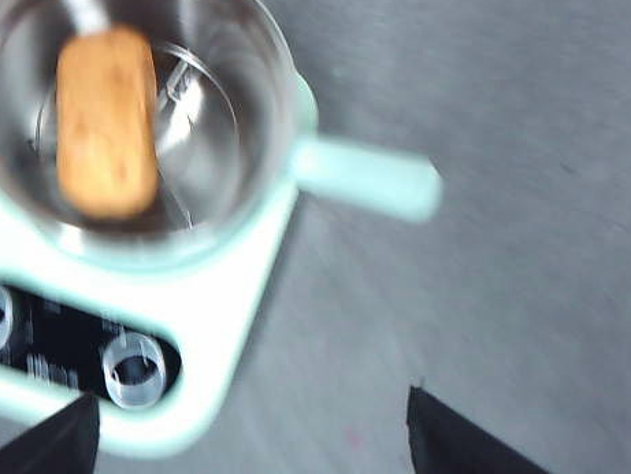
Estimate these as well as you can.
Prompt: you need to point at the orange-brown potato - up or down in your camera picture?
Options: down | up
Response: up

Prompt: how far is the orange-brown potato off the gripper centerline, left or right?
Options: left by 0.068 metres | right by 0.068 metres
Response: left by 0.068 metres

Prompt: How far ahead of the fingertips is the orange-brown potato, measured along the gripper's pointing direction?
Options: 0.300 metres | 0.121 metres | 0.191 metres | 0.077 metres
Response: 0.191 metres

